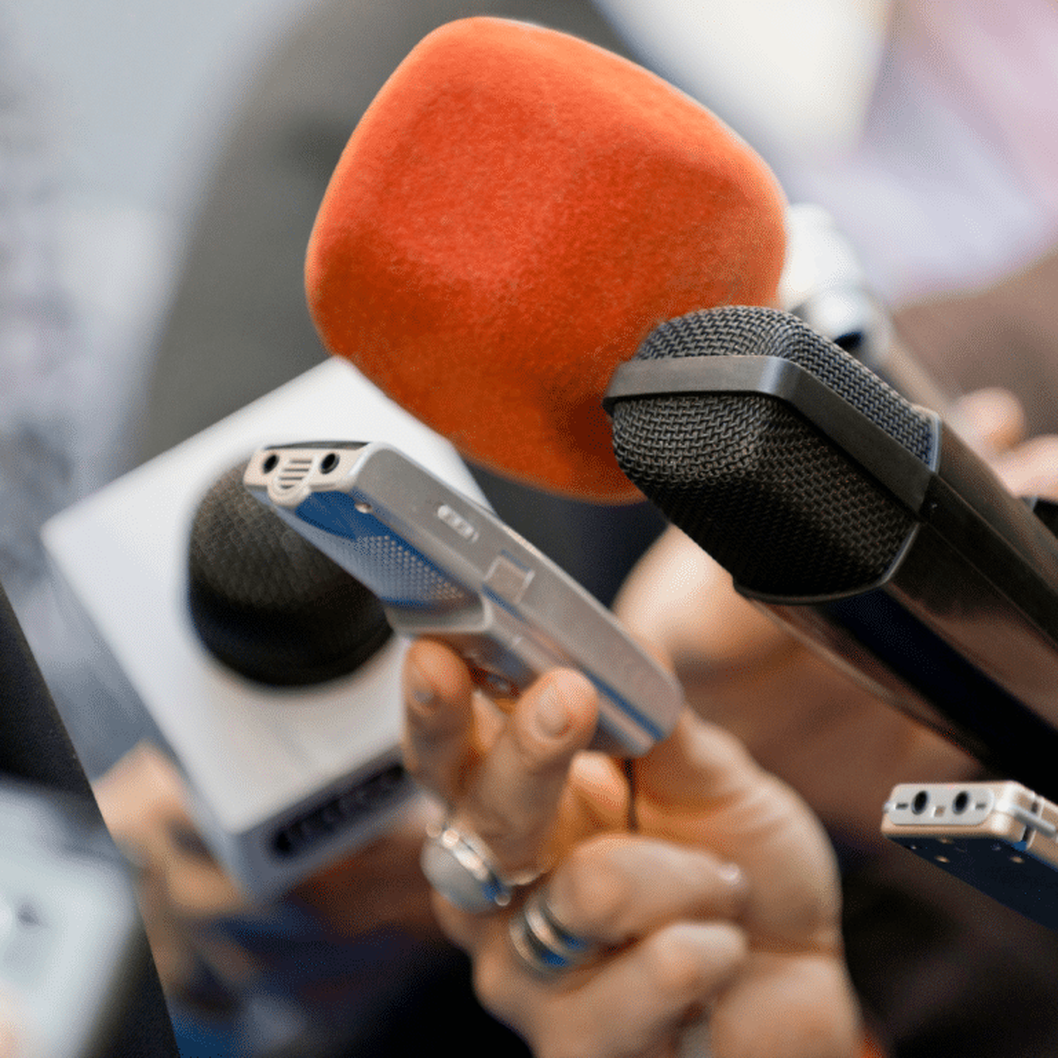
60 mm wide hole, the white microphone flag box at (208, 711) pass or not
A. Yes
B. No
B
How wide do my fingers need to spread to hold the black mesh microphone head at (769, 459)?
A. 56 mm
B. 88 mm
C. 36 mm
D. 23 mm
A
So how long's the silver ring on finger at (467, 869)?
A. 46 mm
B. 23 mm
B
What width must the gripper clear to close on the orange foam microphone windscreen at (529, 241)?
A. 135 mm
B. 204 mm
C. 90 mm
C
